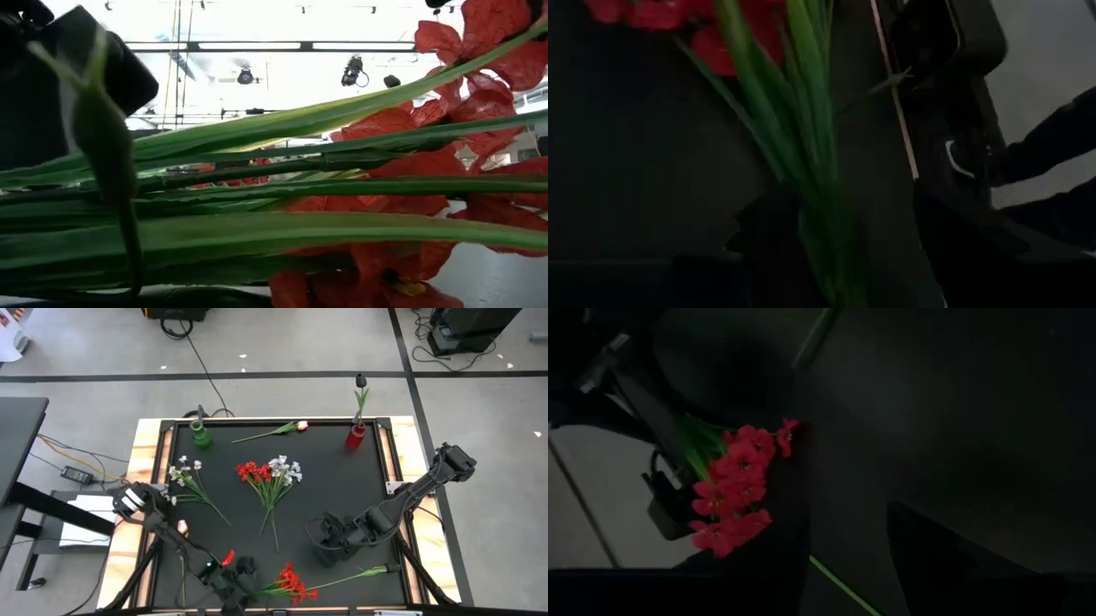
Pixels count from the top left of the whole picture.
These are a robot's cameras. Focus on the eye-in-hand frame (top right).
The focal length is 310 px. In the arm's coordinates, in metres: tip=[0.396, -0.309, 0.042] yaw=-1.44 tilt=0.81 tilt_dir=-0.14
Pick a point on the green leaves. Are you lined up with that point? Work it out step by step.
Green leaves: pixel (799, 137)
Spot straight below the gripper: (844, 203)
Error right in the image ≈ -0.020 m
Error up in the image ≈ 0.026 m
Image right, in the arm's axes = (cos(yaw), sin(yaw)) = (cos(-1.44), sin(-1.44)) = (0.130, -0.991)
Image up, in the arm's axes = (-sin(yaw), cos(yaw)) = (0.991, 0.130)
Move = error right * image right + error up * image up = -0.020 * (0.130, -0.991) + 0.026 * (0.991, 0.130) = (0.023, 0.023) m
New position = tip + move = (0.396, -0.309) + (0.023, 0.023) = (0.419, -0.286) m
Length of the move = sqrt(0.023^2 + 0.023^2) = 0.033 m
Lined up (within 0.02 m)? 0.033 >= 0.02, so no
